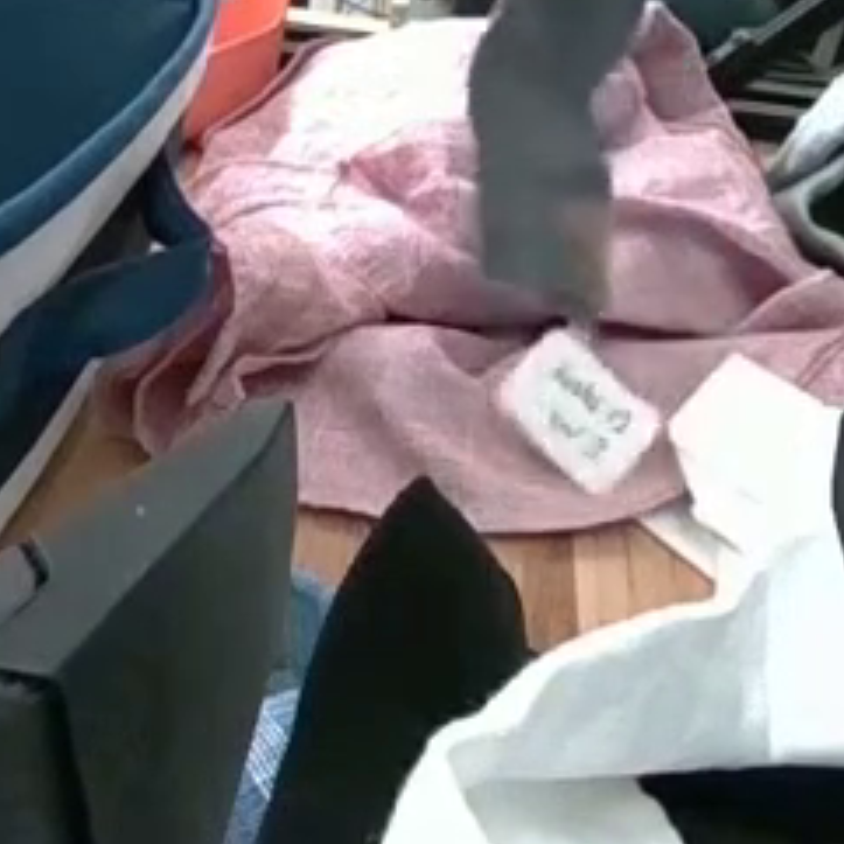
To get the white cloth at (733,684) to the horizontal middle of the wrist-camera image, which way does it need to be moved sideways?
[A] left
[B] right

A

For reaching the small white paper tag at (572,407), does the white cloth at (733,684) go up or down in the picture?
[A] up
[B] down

A

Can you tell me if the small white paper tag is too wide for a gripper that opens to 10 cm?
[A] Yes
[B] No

B

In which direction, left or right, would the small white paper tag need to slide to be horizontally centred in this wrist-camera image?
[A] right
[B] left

B

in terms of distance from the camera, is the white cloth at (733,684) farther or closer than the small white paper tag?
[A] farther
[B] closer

B

